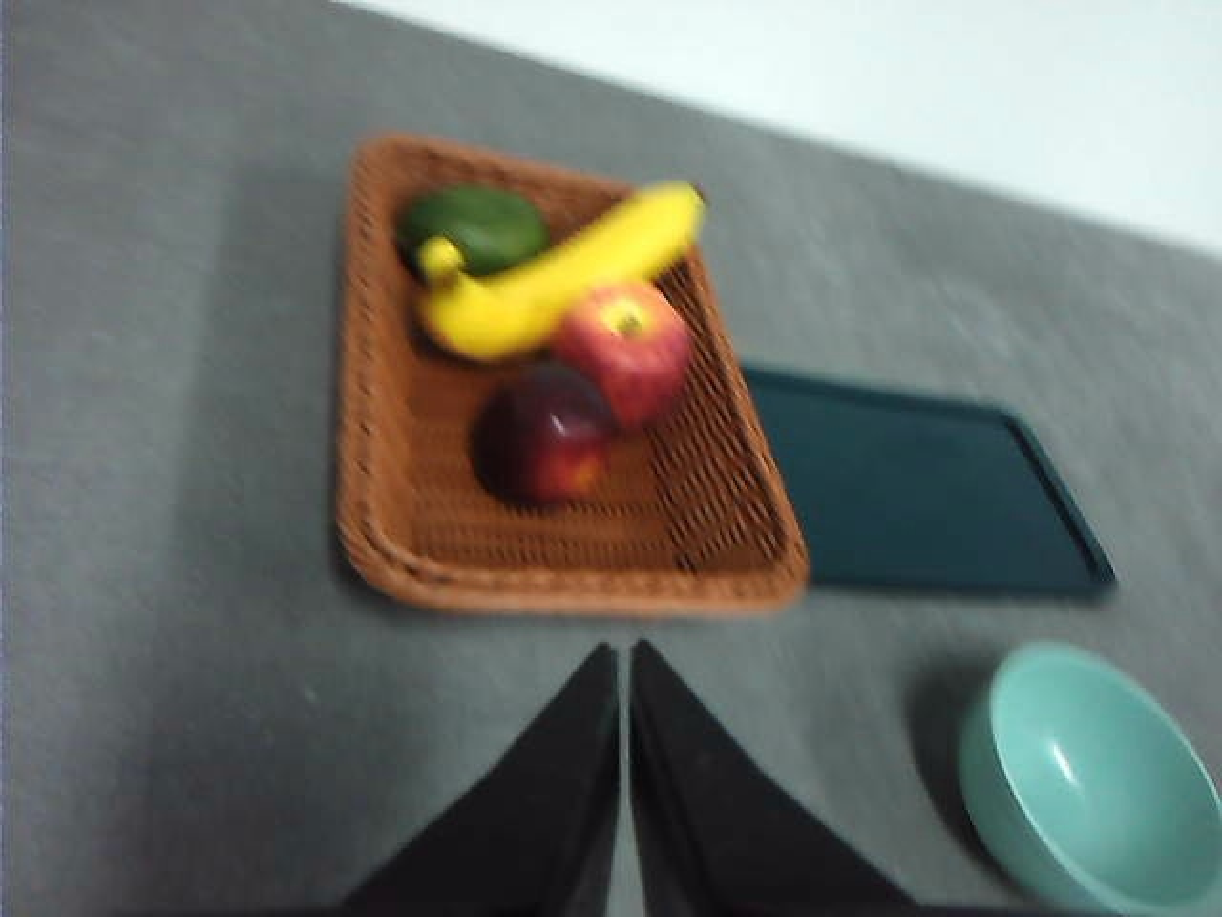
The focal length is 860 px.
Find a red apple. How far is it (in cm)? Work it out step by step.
Location: (627, 352)
Edges: (584, 301), (677, 397)
Span in pixels = √((677 − 584)² + (397 − 301)²) = 134 px
Real span ≈ 6.5 cm
Distance from the camera = focal length × real span ÷ span in pixels = 860 × 6.5 ÷ 134 = 41.7 cm
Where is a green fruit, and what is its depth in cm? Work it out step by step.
Location: (476, 226)
Edges: (396, 230), (548, 230)
Span in pixels = 548 − 396 = 152 px
Real span ≈ 8.0 cm
Distance from the camera = focal length × real span ÷ span in pixels = 860 × 8.0 ÷ 152 = 45.3 cm
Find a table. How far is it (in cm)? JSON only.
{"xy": [174, 629], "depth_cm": 32.1}
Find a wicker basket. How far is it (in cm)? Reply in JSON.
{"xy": [382, 564], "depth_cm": 30.0}
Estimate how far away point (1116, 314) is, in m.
0.835
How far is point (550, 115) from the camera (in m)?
0.673
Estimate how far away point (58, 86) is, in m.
0.484
